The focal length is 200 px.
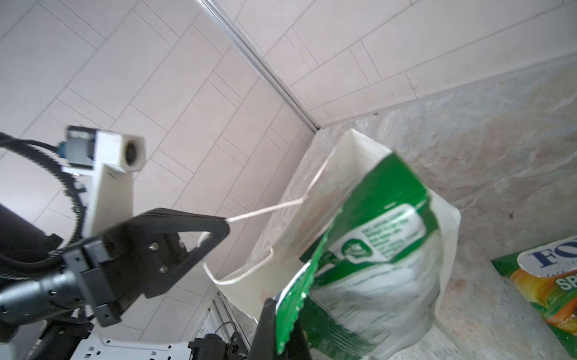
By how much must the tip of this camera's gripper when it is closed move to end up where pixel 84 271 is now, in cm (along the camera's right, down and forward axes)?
(-14.3, 0.4, 5.5)

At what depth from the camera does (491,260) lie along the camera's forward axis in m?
0.269

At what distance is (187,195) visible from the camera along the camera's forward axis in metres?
0.703

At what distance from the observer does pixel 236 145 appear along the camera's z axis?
76.6cm

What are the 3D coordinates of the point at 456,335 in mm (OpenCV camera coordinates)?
(237, 176, 267)

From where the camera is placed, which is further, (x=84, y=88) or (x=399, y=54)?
(x=84, y=88)

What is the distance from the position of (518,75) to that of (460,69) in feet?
0.288

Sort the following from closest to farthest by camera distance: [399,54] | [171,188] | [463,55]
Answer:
[463,55] < [399,54] < [171,188]

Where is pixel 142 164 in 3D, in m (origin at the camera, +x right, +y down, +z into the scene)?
(-0.130, -0.026, 0.193)

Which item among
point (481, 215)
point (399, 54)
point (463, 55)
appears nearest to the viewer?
point (481, 215)

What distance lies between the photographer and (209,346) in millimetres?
423

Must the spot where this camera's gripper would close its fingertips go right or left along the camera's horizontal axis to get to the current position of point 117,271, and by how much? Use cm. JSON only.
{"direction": "left", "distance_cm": 12.9}

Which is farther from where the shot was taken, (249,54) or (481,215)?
(249,54)

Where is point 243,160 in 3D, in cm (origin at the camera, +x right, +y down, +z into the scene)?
(-13.6, -11.6, 78.5)

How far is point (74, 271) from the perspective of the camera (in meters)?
0.149

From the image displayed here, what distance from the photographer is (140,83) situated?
61.3 cm

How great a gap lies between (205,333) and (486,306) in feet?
2.448

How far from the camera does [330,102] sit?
0.741 m

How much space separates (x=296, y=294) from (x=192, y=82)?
76.9 centimetres

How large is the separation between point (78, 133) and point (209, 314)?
73.7 cm

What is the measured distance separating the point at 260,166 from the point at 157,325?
63.0 cm

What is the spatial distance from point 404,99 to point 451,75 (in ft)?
0.399

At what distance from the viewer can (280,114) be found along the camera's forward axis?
832 mm

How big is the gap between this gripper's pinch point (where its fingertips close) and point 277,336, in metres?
0.025

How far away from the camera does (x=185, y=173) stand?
695mm

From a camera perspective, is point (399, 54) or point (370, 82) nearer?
point (399, 54)

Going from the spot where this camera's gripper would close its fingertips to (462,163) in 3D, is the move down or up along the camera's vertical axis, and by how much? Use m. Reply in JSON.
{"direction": "up", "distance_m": 0.102}
